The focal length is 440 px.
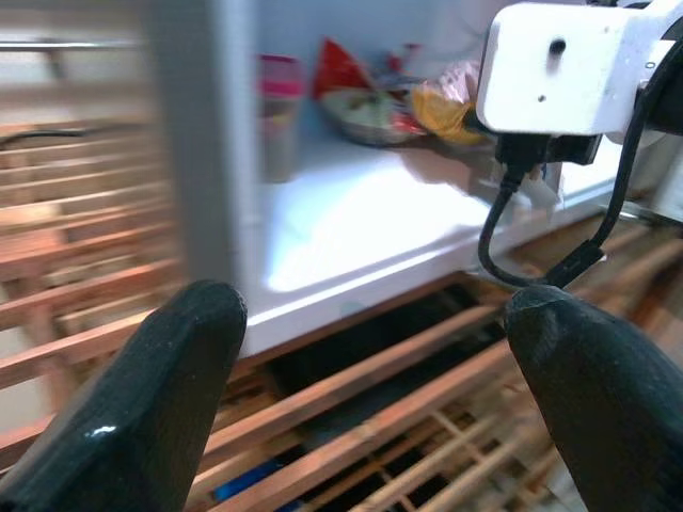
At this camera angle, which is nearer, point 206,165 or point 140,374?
point 140,374

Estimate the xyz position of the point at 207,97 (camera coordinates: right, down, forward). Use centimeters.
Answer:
(-4.2, -4.8, 13.0)

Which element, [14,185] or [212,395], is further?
[14,185]

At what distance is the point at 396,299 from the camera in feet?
0.861

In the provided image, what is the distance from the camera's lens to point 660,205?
361 millimetres

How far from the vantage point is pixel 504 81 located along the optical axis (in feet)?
0.490

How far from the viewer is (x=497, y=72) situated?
0.148 m

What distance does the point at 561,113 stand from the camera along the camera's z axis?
0.512 ft

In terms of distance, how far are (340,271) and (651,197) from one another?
0.986 ft

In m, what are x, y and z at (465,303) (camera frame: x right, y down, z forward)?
(0.082, 0.033, 0.298)

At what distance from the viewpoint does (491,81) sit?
150mm

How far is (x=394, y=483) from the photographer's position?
38.0 centimetres

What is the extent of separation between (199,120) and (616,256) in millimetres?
353

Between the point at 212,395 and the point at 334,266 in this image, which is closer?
the point at 212,395

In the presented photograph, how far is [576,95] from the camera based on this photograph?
153mm

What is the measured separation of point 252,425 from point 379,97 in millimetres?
255

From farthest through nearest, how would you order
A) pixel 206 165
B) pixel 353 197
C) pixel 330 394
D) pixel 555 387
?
pixel 353 197, pixel 330 394, pixel 206 165, pixel 555 387

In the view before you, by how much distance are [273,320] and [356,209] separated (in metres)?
0.110

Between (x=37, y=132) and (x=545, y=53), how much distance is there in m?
0.478

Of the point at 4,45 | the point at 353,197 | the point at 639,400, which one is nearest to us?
the point at 639,400

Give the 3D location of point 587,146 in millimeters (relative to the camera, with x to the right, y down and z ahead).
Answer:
(111, -50, 198)

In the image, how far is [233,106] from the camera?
13.6cm

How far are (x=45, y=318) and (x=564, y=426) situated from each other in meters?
0.256
